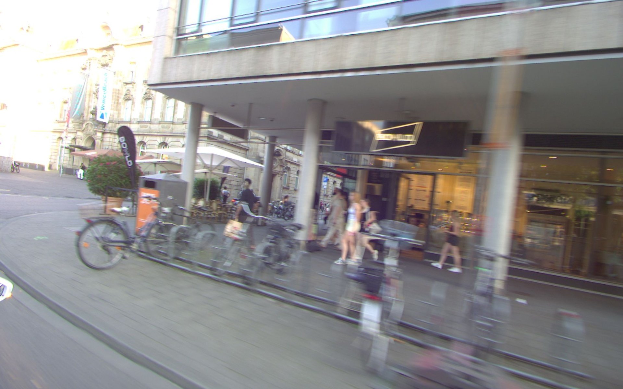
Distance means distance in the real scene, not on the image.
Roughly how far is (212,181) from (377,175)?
8958 millimetres

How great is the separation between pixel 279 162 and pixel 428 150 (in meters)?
35.1

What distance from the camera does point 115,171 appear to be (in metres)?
11.3

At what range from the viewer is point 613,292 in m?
7.76

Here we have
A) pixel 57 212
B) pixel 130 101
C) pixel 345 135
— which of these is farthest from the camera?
pixel 130 101

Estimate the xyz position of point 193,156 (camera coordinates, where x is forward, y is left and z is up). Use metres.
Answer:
(10.12, 3.78, 1.43)

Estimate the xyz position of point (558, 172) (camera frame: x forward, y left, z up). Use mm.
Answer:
(11481, -8799, 1070)

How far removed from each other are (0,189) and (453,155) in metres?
20.6

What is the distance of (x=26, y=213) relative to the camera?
9729 millimetres

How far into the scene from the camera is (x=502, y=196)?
20.1ft

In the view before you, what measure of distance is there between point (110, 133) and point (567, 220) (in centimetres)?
4467

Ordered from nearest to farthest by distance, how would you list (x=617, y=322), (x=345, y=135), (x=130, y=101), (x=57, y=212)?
(x=617, y=322), (x=345, y=135), (x=57, y=212), (x=130, y=101)

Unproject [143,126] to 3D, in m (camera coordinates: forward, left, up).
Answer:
(37.28, 19.68, 8.61)

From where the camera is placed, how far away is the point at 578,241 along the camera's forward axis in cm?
1148

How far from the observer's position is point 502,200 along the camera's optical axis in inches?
241

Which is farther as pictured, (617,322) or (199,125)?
(199,125)

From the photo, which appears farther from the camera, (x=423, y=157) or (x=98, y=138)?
(x=98, y=138)

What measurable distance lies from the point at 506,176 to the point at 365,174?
241 inches

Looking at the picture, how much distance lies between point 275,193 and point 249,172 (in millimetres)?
4934

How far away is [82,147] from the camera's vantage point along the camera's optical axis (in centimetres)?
3899

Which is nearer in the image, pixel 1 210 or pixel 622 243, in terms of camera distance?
pixel 1 210

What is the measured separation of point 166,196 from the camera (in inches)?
279

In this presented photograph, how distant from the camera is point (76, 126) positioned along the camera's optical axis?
43900 millimetres
